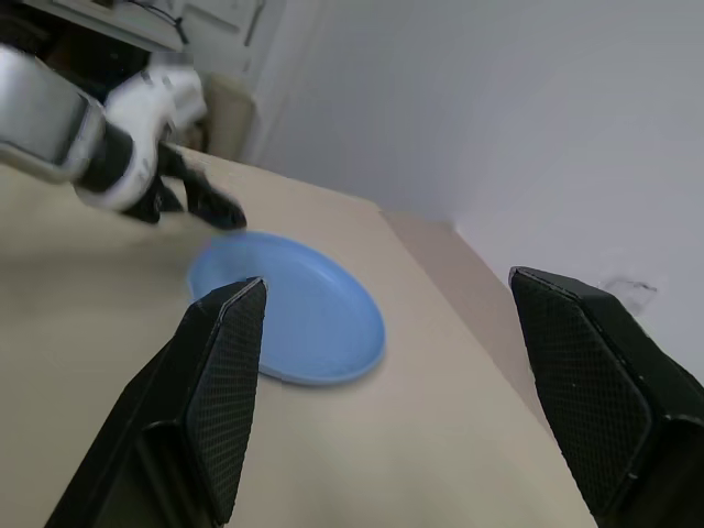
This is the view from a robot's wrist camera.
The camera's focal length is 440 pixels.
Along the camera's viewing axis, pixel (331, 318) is 0.43 m out.
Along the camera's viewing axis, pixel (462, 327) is 0.55 m out.
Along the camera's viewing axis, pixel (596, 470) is 0.07 m out.
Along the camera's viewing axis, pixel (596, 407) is 0.07 m out.
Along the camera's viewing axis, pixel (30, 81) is 0.22 m out.
